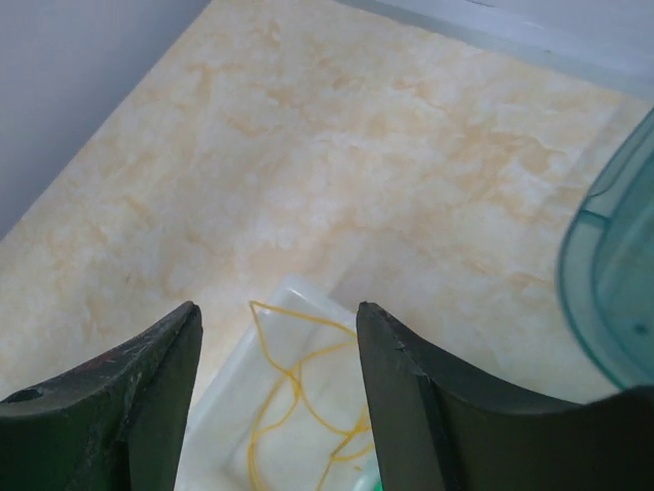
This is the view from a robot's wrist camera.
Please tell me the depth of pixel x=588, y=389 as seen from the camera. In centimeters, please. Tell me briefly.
Depth: 29.8 cm.
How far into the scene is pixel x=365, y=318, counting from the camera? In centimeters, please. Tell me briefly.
Estimated at 13.5 cm.
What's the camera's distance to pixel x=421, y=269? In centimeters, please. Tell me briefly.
Looks like 36.0 cm.
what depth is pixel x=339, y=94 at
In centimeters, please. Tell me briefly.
I'd estimate 45.3 cm.
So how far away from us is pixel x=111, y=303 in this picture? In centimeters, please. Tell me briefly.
43.8 cm or so.
